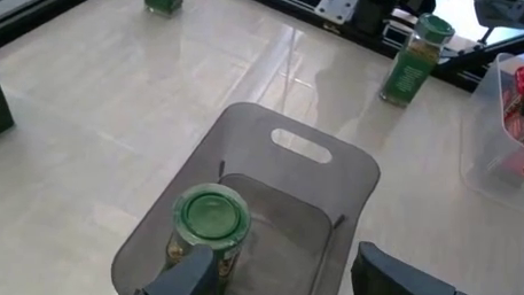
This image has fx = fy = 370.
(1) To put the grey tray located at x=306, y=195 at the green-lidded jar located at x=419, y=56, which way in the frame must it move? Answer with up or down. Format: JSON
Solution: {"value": "up"}
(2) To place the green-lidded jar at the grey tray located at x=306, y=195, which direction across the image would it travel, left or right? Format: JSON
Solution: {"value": "left"}
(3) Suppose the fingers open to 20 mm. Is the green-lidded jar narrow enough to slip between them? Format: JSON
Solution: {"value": false}
